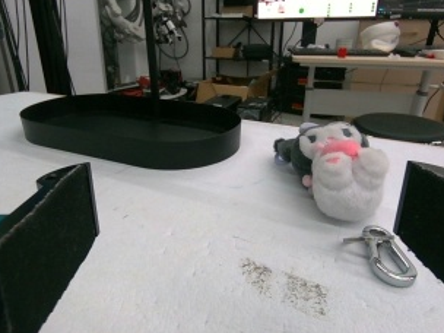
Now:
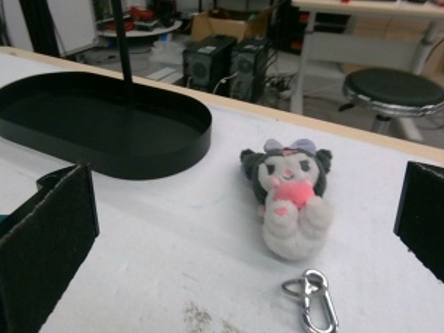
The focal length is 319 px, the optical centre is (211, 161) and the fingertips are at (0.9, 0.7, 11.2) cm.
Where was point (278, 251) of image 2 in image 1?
[332, 210]
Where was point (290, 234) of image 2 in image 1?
[346, 183]
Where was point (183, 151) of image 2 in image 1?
[215, 140]
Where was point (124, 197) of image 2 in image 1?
[160, 182]
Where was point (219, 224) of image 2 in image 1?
[263, 199]
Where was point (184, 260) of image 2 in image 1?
[232, 226]
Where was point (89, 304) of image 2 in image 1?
[135, 262]
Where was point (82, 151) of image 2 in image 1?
[114, 147]
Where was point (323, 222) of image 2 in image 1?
[380, 168]
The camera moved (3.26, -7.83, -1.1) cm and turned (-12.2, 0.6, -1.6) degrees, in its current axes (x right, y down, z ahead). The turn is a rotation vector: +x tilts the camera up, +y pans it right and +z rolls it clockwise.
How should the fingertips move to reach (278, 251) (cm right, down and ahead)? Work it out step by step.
Match in image 1: (332, 210)
Lens distortion: small
Without the rotation = (332, 210) rotated by (12.2, -0.6, 1.6) degrees = (326, 145)
Shift in y = 145 - 251 = -106 px
Pixels from centre = 145 - 161 = -16 px
Depth = (focal length * move down - pixels from centre * move ahead) / shift = (319 * (-7.83) - (-16) * (-1.1)) / (-106) = (-2497.77 - 17.6) / (-106) = -2515.37 / (-106) = 23.7 cm
Right of the camera = (x - centre x) * depth / focal length = (278 - 211) * 23.7 / 319 = 5.0 cm
Down from the camera = (y - centre y) * depth / focal length = (251 - 161) * 23.7 / 319 = 6.7 cm
Offset = (right, down, depth) - fingertips = (5.0, 6.7, 23.7) - (0.9, 0.7, 11.2) = (4.1, 6.0, 12.5) cm
Between the fingers? no
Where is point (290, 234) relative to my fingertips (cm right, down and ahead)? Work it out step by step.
Match in image 1: (346, 183)
Lens distortion: small
Without the rotation = (346, 183) rotated by (12.2, -0.6, 1.6) degrees = (343, 119)
Shift in y = 119 - 234 = -115 px
Pixels from centre = 119 - 161 = -42 px
Depth = (focal length * move down - pixels from centre * move ahead) / shift = (319 * (-7.83) - (-42) * (-1.1)) / (-115) = (-2497.77 - 46.2) / (-115) = -2543.97 / (-115) = 22.1 cm
Right of the camera = (x - centre x) * depth / focal length = (290 - 211) * 22.1 / 319 = 5.5 cm
Down from the camera = (y - centre y) * depth / focal length = (234 - 161) * 22.1 / 319 = 5.1 cm
Offset = (right, down, depth) - fingertips = (5.5, 5.1, 22.1) - (0.9, 0.7, 11.2) = (4.6, 4.4, 10.9) cm
Between the fingers? no
